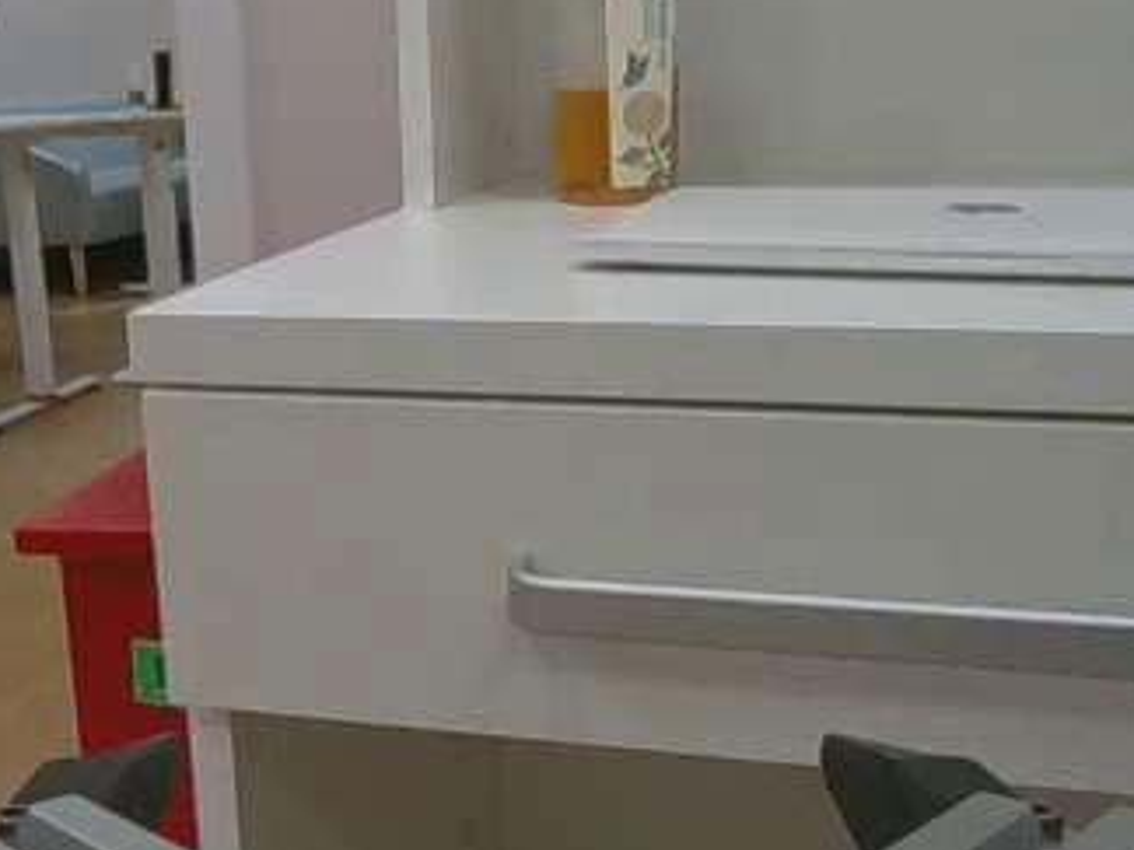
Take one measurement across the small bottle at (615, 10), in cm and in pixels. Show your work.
Real span ≈ 5.6 cm
Edge pixels: (561, 10), (673, 10)
Span in pixels = 673 − 561 = 112 px
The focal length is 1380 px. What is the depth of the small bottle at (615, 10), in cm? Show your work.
Depth = focal length × real span ÷ span in pixels = 1380 × 5.6 ÷ 112 = 69.0 cm
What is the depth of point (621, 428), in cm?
40.6
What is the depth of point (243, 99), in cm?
96.8
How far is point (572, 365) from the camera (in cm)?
40.5
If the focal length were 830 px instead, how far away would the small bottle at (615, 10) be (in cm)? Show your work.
Depth = focal length × real span ÷ span in pixels = 830 × 5.6 ÷ 112 = 41.5 cm
